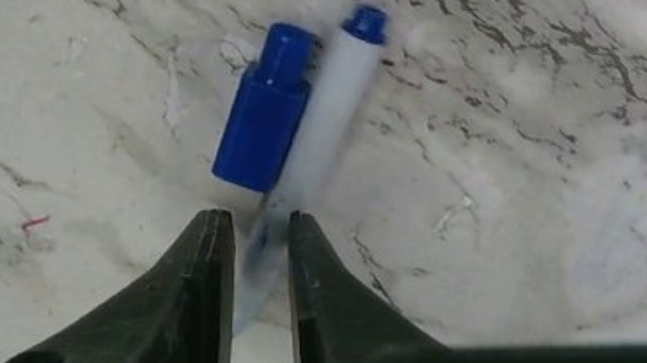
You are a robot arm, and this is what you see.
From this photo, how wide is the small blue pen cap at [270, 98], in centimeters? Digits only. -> 1.4
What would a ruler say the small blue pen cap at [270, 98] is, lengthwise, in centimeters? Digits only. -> 3.5
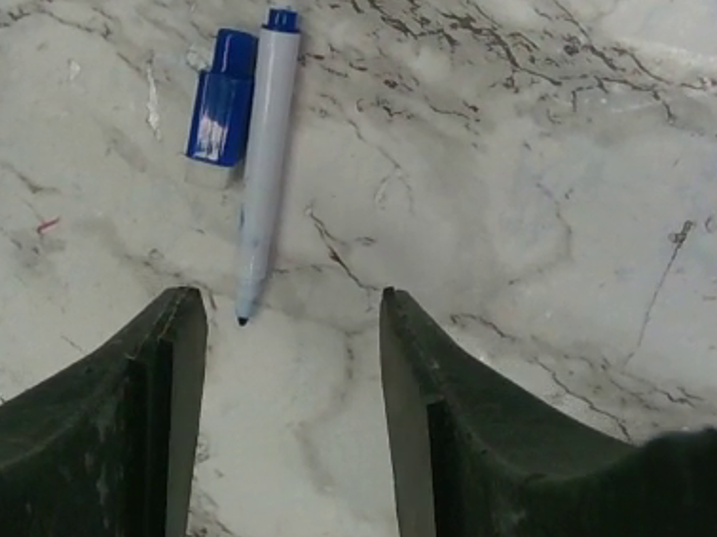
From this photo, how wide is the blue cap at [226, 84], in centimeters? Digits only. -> 1.4
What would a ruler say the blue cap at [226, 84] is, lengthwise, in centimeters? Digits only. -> 3.3
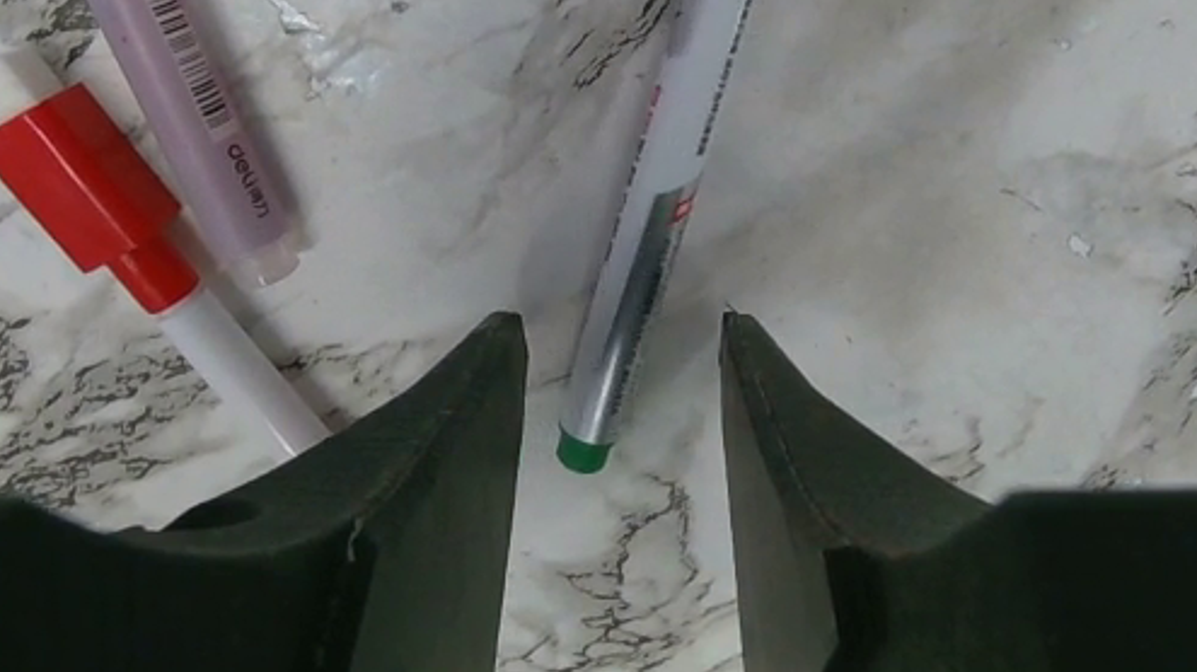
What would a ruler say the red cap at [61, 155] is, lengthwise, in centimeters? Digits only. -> 3.4
